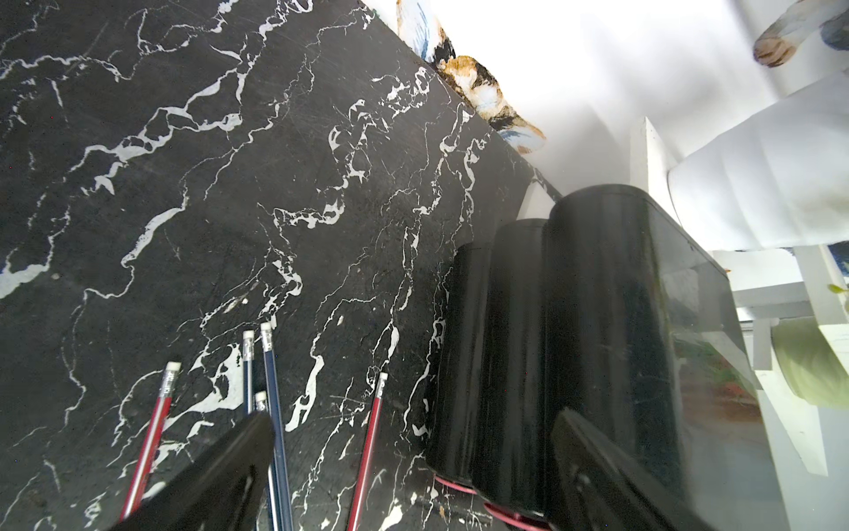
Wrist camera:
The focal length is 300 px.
<question>Say whether the arm needs to shift left or right to align with the blue pencil @ (284, 498).</question>
<answer>Left.</answer>
<question>Vertically, in the gripper's view, how far is the blue pencil @ (284, 498) from the jaws' center line, in cm?</question>
<answer>Down by 13.8 centimetres.</answer>
<question>how far do I still have to push forward to be even with the blue pencil @ (284, 498)
Give it in cm.</question>
<answer>4.9 centimetres.</answer>
